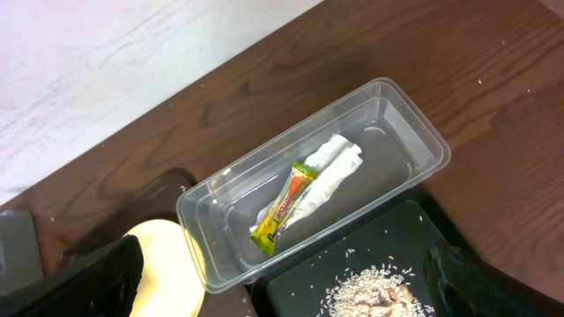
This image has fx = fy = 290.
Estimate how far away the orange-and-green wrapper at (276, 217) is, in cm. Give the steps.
Real size ≈ 13.5 cm
Opposite edges: (260, 248), (306, 166)
Size in the image = √((306 − 260)² + (248 − 166)²) = 94 px
Depth = focal length × real size ÷ size in the image = 290 × 13.5 ÷ 94 = 41.6 cm
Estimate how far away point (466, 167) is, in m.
0.389
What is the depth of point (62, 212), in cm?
55.3
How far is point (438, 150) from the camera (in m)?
0.315
